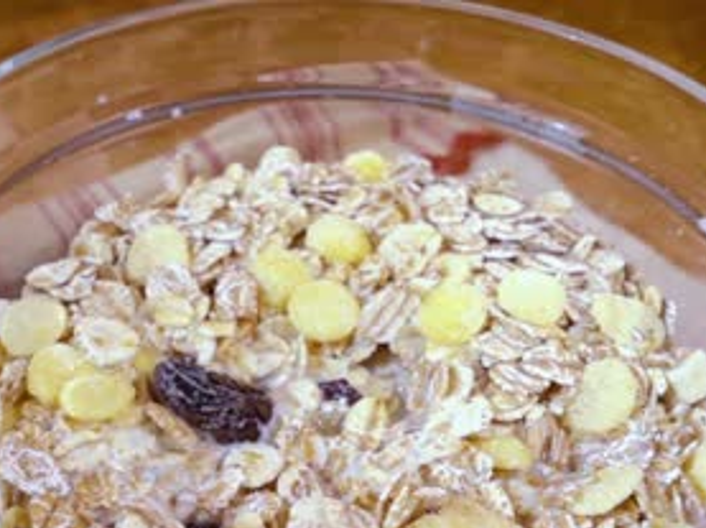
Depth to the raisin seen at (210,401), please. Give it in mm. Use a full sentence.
The raisin seen at (210,401) appears at a camera distance of 306 millimeters.
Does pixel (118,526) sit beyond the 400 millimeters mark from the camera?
nope
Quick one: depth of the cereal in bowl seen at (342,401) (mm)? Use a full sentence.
Measured from the camera, the cereal in bowl seen at (342,401) is 313 millimeters away.
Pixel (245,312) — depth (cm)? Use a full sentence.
The camera sees pixel (245,312) at a depth of 32.3 centimeters.
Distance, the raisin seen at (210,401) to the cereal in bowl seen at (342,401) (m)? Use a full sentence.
The 3D distance between the raisin seen at (210,401) and the cereal in bowl seen at (342,401) comes to 0.020 meters.
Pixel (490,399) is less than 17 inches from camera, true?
yep
